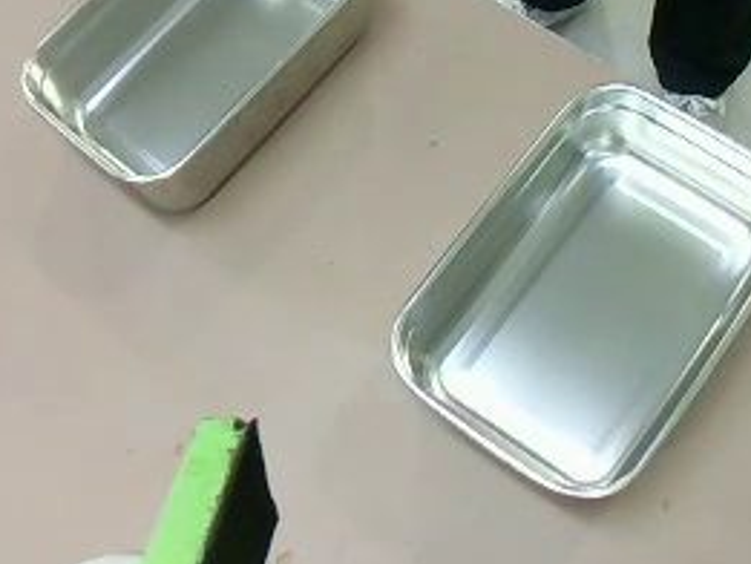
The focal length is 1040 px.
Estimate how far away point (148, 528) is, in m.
0.467
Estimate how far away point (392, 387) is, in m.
0.497
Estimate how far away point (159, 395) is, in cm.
49.9
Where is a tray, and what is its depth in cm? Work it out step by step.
Location: (582, 312)
Opposite edges: (488, 206), (712, 366)
Apparent size = √((712 − 488)² + (366 − 206)²) = 275 px
True size ≈ 13.0 cm
Depth = focal length × true size / apparent size = 1040 × 13.0 / 275 = 49.2 cm
